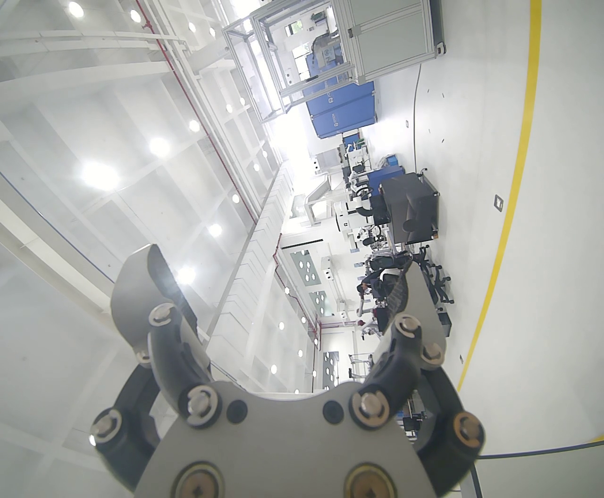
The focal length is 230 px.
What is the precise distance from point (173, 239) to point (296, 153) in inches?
214.46

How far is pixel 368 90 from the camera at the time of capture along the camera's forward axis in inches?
156.56

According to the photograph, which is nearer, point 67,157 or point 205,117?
point 67,157

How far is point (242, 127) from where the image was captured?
653.6 cm

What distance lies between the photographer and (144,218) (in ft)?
11.92

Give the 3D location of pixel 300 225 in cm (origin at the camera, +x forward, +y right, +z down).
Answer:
(759.3, 35.7, -88.1)

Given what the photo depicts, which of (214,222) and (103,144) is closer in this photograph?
(103,144)

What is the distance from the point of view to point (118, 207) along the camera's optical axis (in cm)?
327.4

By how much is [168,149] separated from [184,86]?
1.81 metres

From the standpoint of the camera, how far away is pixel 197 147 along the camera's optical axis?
5128mm

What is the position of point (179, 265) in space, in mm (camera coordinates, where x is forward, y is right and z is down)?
(4136, -2034, 263)

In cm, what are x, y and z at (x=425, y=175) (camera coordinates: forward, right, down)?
(303.0, 185.9, -104.5)

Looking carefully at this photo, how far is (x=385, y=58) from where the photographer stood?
1.77 metres

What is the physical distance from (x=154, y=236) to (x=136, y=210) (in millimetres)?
499

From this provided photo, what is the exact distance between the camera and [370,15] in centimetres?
161.0

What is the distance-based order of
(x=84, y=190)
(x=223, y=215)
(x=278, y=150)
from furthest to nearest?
(x=278, y=150)
(x=223, y=215)
(x=84, y=190)

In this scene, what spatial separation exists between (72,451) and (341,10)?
467.7 centimetres

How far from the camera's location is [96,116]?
320.3 centimetres

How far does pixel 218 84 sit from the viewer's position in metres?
5.95

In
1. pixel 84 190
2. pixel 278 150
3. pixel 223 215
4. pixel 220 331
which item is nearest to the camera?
pixel 84 190

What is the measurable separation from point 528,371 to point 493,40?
2175mm

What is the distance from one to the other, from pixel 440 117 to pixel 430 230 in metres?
1.40

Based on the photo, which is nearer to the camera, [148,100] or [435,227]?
[435,227]
